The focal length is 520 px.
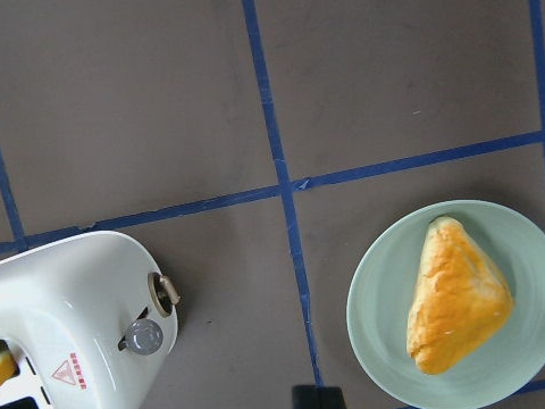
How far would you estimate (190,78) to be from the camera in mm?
459

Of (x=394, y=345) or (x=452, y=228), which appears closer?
(x=452, y=228)

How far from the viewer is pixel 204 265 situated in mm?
484

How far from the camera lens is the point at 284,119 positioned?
0.464m

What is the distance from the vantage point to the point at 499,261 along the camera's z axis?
1.565ft

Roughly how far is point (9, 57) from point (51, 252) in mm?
178

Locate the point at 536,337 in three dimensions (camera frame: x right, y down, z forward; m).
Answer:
(0.247, 0.125, 0.483)

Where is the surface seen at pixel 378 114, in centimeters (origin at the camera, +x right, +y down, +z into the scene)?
(9.3, -7.9, 46.3)

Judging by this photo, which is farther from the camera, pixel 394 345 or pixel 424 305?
pixel 394 345

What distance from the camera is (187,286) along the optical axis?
487 millimetres

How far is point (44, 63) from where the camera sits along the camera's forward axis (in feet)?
1.498

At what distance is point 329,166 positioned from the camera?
47.0 cm

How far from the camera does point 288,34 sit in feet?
1.485

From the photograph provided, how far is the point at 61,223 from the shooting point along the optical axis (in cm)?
47.8

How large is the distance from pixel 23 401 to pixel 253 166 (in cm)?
25.5

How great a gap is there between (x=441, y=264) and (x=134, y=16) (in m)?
0.335

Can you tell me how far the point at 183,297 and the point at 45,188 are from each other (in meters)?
0.157

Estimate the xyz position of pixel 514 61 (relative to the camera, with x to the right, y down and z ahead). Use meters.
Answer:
(0.210, -0.124, 0.456)

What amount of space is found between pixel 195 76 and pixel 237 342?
9.71 inches

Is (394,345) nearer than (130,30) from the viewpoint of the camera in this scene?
No

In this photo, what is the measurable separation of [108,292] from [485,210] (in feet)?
1.059
